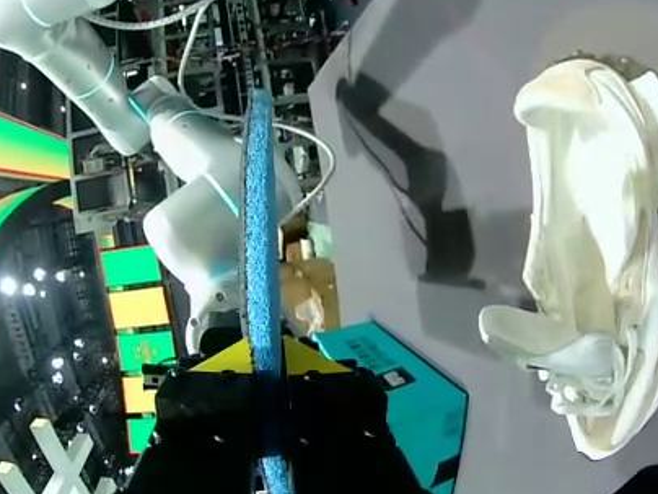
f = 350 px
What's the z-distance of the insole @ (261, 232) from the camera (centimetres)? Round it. Approximately 9 cm.
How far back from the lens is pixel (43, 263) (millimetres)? About 4745 mm from the camera.
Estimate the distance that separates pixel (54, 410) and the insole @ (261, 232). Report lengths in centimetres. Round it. roughly 728 cm
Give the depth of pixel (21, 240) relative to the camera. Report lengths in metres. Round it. It's about 4.16 m away.
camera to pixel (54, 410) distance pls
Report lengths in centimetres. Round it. Close to 437 cm.
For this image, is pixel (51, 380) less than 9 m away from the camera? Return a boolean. true
